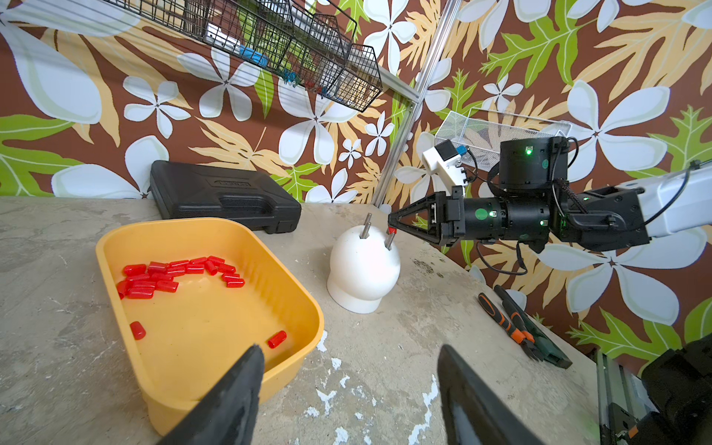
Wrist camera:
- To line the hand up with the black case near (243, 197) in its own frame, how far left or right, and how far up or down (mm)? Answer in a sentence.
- The alignment correction needed for the black case near (243, 197) in the end effector's frame is 207 mm left and 90 mm down.
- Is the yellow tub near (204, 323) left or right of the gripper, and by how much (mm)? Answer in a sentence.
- The lateral move that lines the hand up with the yellow tub near (204, 323) is 173 mm left.
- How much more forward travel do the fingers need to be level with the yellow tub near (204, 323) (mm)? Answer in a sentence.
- The axial distance from the jaws to the yellow tub near (204, 323) is 145 mm.
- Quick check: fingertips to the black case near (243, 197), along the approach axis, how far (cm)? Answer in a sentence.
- Depth-wise, along the approach, the black case near (243, 197) lies in front of the fingers by 37.3 cm.
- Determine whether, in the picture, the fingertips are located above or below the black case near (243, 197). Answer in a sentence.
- The fingertips appear below the black case near (243, 197) in the picture.
